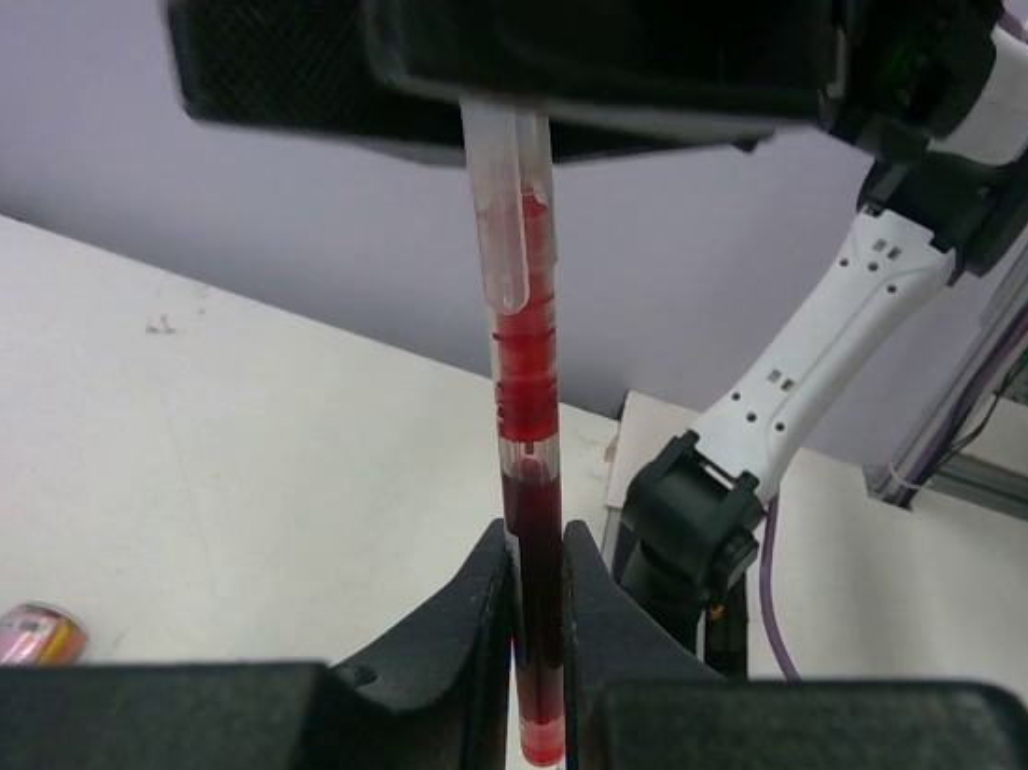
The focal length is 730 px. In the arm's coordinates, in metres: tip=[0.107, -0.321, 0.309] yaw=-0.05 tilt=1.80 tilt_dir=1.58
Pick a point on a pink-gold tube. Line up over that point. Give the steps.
Pink-gold tube: at (27, 634)
Where the gripper would land: (534, 572)
Offset right in the picture ≈ -0.216 m
Offset up in the picture ≈ 0.145 m (as if seen from straight overhead; perspective puts the point's pixel below the landing spot)
Picture right, in the arm's axes = (cos(yaw), sin(yaw)) = (cos(-0.05), sin(-0.05)) = (0.999, -0.050)
Picture up, in the arm's axes = (-sin(yaw), cos(yaw)) = (0.050, 0.999)
Move = offset right × picture right + offset up × picture up = -0.216 × (0.999, -0.050) + 0.145 × (0.050, 0.999) = (-0.209, 0.156) m
New position = tip + move = (0.107, -0.321) + (-0.209, 0.156) = (-0.102, -0.165) m
Distance to move = √((-0.209)² + 0.156²) = 0.261 m
Already lined up (within 0.02 m)? 0.261 ≥ 0.02, so no
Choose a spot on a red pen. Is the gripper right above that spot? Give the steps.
Red pen: at (528, 392)
Where the gripper would land: (534, 572)
Offset right in the picture ≈ -0.011 m
Offset up in the picture ≈ -0.015 m (as if seen from straight overhead; perspective puts the point's pixel above the landing spot)
Picture right, in the arm's axes = (cos(yaw), sin(yaw)) = (cos(-0.05), sin(-0.05)) = (0.999, -0.050)
Picture up, in the arm's axes = (-sin(yaw), cos(yaw)) = (0.050, 0.999)
Move = offset right × picture right + offset up × picture up = -0.011 × (0.999, -0.050) + (-0.015) × (0.050, 0.999) = (-0.012, -0.014) m
New position = tip + move = (0.107, -0.321) + (-0.012, -0.014) = (0.095, -0.335) m
Distance to move = √((-0.012)² + (-0.014)²) = 0.018 m
Lined up (within 0.02 m)? 0.018 < 0.02, so yes
